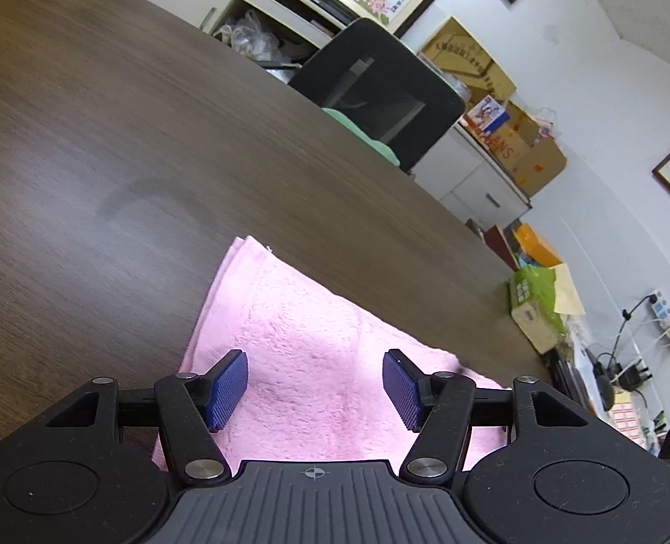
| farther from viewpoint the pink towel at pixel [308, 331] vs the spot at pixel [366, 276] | The spot at pixel [366, 276]. |
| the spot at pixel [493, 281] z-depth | 55.1 cm. |
